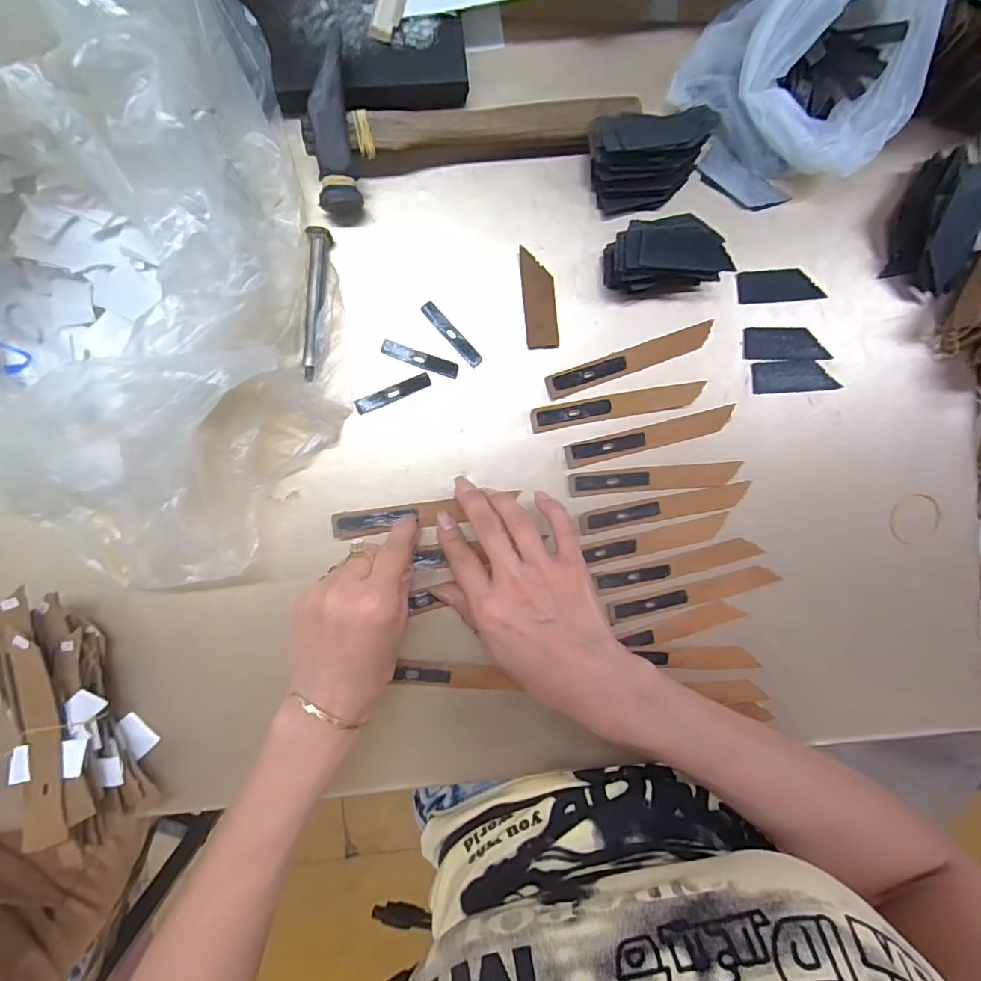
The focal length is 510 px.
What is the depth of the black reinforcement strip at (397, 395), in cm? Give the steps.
Edge pixels: (355, 410), (430, 378)
Actual size ≈ 5.5 cm
Size in the image = sqrt((430 - 355)^2 + (410 - 378)^2) = 82 px
Depth = focal length * actual size / size in the image = 510 * 5.5 / 82 = 34.2 cm
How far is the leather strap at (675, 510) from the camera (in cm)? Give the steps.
Edge pixels: (579, 524), (745, 493)
Actual size ≈ 12.2 cm
Size in the image = sqrt((745 - 579)^2 + (524 - 493)^2) = 169 px
Depth = focal length * actual size / size in the image = 510 * 12.2 / 169 = 36.8 cm
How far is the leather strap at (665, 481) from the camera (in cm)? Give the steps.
Edge pixels: (568, 484), (737, 473)
Actual size ≈ 12.2 cm
Size in the image = sqrt((737 - 568)^2 + (484 - 473)^2) = 169 px
Depth = focal length * actual size / size in the image = 510 * 12.2 / 169 = 36.8 cm
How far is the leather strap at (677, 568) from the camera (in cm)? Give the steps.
Edge pixels: (596, 587), (757, 545)
Actual size ≈ 12.0 cm
Size in the image = sqrt((757 - 596)^2 + (587 - 545)^2) = 166 px
Depth = focal length * actual size / size in the image = 510 * 12.0 / 166 = 36.9 cm
